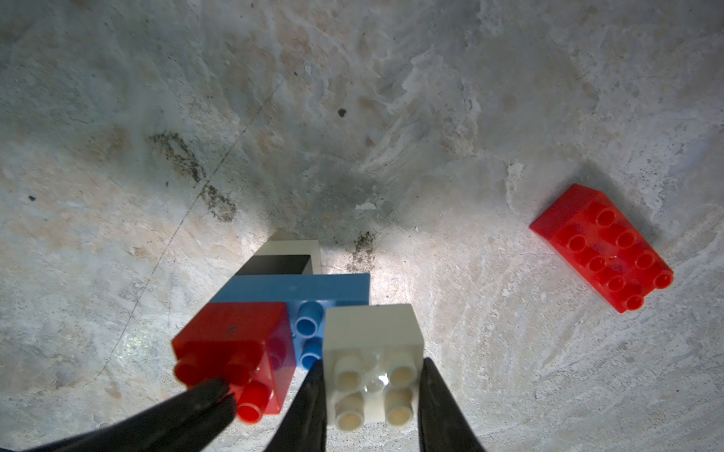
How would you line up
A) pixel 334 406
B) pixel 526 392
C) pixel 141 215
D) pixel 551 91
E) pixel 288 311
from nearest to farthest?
1. pixel 334 406
2. pixel 288 311
3. pixel 551 91
4. pixel 141 215
5. pixel 526 392

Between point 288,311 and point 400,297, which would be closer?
point 288,311

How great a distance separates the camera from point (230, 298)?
0.108 metres

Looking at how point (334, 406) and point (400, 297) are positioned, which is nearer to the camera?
point (334, 406)

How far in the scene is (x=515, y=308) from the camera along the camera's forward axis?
0.164 metres

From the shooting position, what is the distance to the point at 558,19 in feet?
0.389

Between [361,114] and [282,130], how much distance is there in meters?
0.042

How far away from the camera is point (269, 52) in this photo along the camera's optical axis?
12.6 cm

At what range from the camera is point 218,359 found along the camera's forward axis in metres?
0.089

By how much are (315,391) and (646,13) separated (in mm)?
205

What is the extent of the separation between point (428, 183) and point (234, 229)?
11.5cm

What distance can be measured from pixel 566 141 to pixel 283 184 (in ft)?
0.498

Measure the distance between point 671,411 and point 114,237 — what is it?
0.392 meters

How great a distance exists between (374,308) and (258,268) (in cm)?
6.4

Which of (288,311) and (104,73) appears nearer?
(288,311)

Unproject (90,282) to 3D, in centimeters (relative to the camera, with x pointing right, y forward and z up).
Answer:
(-17.2, 17.1, -3.3)

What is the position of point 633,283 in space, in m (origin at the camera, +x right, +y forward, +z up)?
(0.143, 0.134, -0.028)

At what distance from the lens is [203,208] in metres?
0.153

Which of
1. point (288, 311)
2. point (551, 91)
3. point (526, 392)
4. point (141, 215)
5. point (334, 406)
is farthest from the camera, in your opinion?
point (526, 392)

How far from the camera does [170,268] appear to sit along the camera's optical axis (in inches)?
6.55

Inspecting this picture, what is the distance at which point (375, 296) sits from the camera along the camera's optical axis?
0.547ft

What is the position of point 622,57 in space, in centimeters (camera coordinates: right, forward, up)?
(12.6, 12.1, 7.6)

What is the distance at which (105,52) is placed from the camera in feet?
0.421
